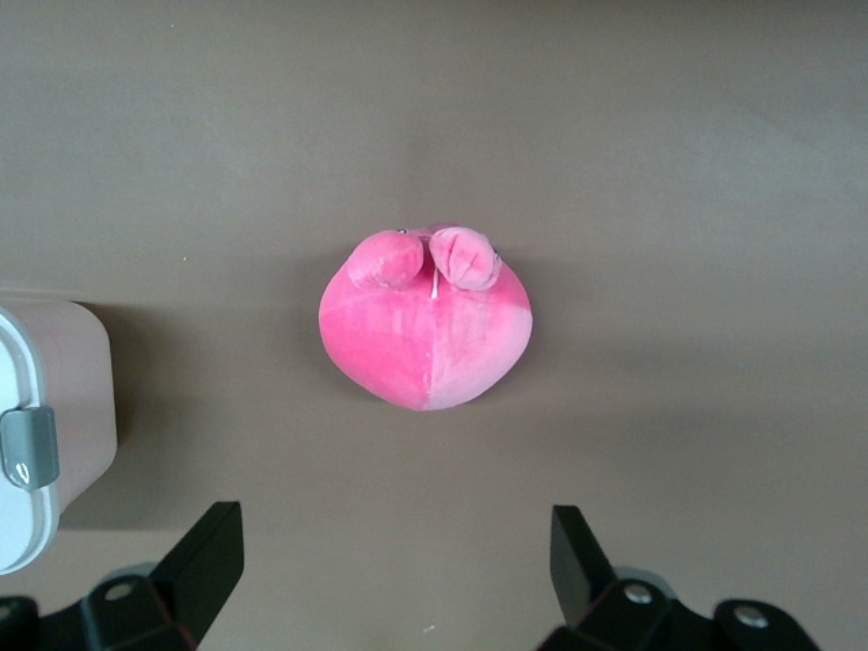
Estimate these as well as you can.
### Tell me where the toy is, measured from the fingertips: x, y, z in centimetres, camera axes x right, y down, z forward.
(0.3, -6.4, 24.2)

